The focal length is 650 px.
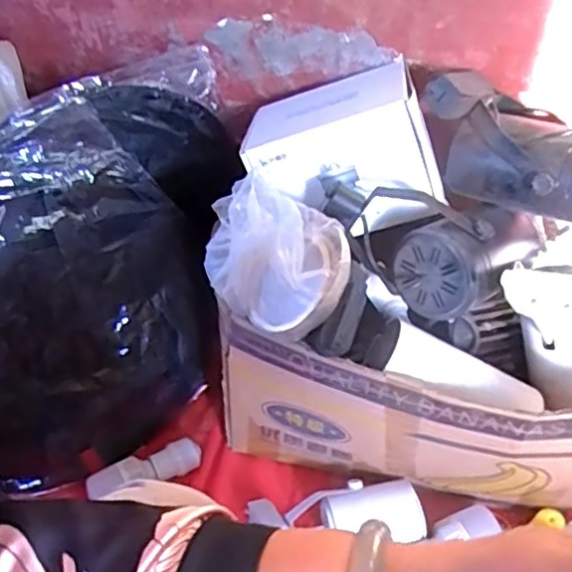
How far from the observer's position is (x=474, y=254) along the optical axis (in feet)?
2.20

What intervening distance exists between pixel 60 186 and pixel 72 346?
19.8cm

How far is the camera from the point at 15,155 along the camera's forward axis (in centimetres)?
69.2

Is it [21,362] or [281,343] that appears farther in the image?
[21,362]

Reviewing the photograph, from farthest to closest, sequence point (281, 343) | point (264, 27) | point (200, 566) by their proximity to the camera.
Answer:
point (264, 27) > point (281, 343) > point (200, 566)

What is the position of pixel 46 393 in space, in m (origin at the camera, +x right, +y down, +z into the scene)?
(-0.294, 0.131, 0.796)

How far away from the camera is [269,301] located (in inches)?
25.60

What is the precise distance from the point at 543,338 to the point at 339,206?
0.26 m

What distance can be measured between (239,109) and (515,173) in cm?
36.4

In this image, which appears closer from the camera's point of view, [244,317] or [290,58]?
[244,317]

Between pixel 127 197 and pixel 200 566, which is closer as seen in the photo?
pixel 200 566

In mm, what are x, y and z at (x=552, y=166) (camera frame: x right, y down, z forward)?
(274, -123, 667)

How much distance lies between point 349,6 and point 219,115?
0.724ft

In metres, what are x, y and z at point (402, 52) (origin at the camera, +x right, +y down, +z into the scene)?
(0.134, -0.268, 0.736)

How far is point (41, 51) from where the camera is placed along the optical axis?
0.88m

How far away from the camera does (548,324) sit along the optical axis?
2.254 ft

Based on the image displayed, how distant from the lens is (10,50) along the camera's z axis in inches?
32.09

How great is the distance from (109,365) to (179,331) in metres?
0.10

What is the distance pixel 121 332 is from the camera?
81.6 centimetres

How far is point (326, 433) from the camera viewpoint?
2.546 feet

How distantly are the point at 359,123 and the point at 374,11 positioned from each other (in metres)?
0.14

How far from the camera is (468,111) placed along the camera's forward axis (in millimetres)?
697

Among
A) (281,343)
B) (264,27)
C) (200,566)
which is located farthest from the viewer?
(264,27)
